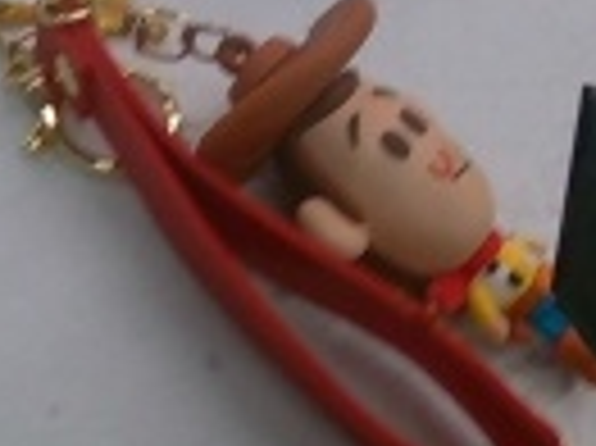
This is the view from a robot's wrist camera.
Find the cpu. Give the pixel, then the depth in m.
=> I can't spot any cpu.
please estimate depth for the keychain at [329, 243]
=> 0.151 meters.
Please compute the straight-line distance between the spot at pixel [225, 284] and the spot at pixel [211, 439].
=> 0.023 meters.
